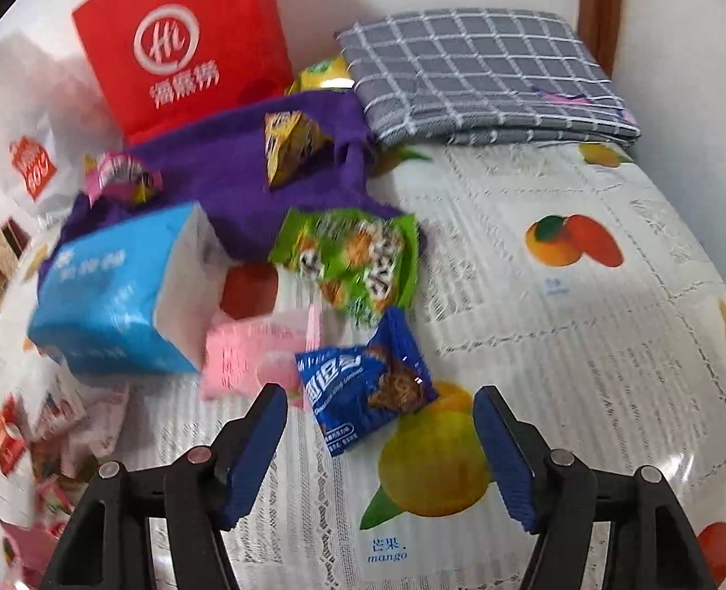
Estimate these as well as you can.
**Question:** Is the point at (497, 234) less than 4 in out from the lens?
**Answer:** no

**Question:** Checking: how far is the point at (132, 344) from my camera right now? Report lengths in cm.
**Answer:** 14.7

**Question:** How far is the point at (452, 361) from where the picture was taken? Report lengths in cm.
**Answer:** 16.1

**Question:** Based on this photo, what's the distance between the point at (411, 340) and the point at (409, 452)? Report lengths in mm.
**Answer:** 52

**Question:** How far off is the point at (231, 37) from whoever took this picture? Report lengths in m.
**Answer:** 0.252

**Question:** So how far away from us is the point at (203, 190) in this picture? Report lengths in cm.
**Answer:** 28.1

